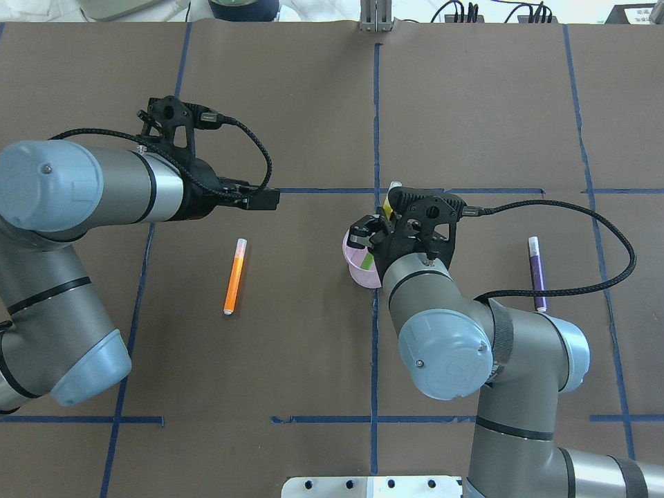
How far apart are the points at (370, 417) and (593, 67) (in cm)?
82.1
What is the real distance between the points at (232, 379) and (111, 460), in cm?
20.9
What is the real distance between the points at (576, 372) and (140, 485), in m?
0.643
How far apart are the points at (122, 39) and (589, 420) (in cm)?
116.2
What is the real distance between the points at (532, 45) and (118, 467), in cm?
108.3
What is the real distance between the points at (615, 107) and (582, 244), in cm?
31.7
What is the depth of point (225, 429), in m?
0.748
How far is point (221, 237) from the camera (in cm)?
86.1
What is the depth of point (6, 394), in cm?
45.2
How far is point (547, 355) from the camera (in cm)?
46.2
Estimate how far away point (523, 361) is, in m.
0.455
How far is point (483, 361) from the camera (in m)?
0.418
